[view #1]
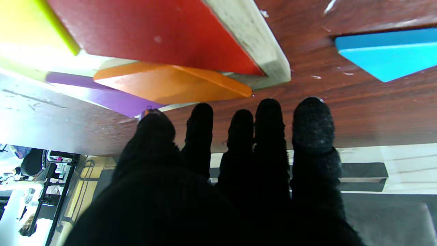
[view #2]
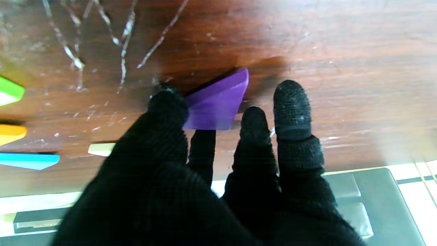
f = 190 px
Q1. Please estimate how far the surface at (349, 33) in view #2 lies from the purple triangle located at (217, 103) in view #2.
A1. 7.5 cm or so.

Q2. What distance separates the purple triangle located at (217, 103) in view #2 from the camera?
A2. I'd estimate 11.3 cm.

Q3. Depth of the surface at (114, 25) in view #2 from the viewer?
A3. Maybe 7.6 cm.

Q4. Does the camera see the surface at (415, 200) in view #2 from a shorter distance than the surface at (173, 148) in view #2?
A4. No.

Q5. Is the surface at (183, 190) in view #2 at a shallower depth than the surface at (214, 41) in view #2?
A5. Yes.

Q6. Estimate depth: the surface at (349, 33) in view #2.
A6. Somewhere near 8.9 cm.

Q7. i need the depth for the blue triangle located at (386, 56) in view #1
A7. It's 9.5 cm away.

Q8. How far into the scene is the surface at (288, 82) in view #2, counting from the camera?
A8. 10.0 cm from the camera.

